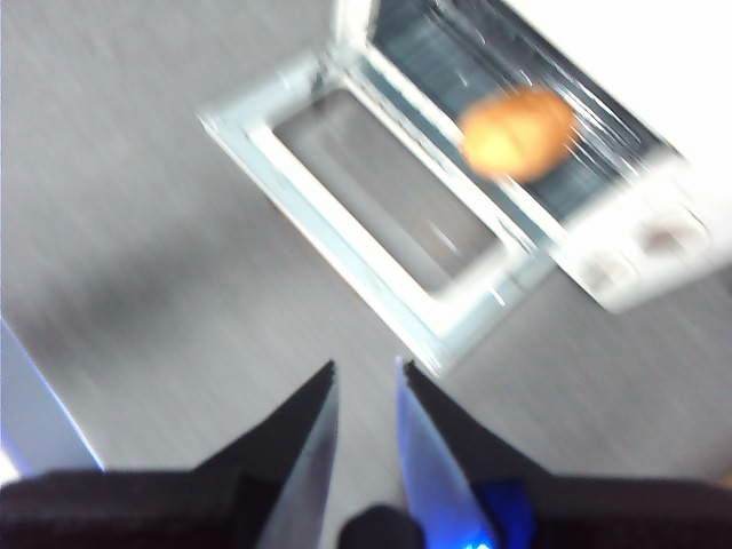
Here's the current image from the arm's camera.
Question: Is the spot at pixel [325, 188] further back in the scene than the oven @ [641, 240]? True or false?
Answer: true

